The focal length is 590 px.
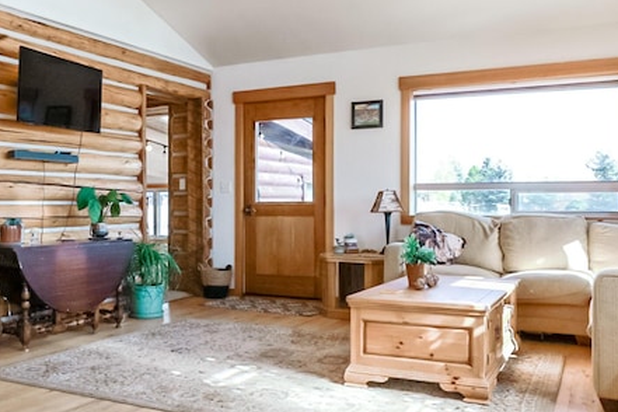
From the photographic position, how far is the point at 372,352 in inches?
115

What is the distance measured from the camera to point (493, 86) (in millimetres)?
4929

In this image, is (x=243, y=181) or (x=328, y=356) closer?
(x=328, y=356)

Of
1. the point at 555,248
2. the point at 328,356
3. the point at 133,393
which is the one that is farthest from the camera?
the point at 555,248

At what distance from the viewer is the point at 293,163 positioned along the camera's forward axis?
18.8ft

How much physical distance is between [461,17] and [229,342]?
3064 mm

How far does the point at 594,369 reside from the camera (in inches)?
99.9

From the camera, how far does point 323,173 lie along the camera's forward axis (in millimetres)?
5569

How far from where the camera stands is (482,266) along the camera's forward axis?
4.45 meters

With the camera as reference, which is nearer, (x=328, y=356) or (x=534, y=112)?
(x=328, y=356)

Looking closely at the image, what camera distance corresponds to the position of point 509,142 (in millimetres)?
4926

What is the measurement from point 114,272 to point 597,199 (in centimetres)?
369

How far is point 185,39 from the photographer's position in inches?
219

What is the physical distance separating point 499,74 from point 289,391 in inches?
128

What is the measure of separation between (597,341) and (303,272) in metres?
3.37

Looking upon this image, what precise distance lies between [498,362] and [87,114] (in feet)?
10.9

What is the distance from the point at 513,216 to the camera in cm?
466

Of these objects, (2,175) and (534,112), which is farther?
(534,112)

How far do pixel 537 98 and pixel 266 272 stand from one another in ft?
9.45

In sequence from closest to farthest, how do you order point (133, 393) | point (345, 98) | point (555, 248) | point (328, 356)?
point (133, 393) → point (328, 356) → point (555, 248) → point (345, 98)

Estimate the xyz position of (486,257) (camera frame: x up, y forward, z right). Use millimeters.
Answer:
(-378, 4462, 1316)

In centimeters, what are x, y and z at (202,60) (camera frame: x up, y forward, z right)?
(143, 582, -105)

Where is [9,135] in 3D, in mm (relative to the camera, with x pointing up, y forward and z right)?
(491, 4056, -2082)
